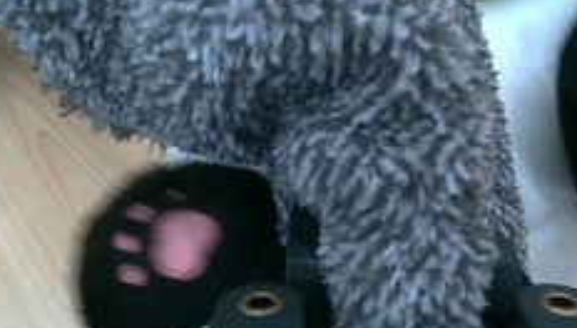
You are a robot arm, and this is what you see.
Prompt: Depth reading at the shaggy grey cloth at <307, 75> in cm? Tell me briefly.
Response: 7.9cm from the camera.

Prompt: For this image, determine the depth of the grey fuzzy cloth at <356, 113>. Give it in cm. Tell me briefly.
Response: 7.7cm, roughly.

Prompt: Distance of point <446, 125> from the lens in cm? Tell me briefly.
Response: About 7.4cm.

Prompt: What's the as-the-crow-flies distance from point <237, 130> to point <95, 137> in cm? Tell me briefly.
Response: Approximately 20.1cm.

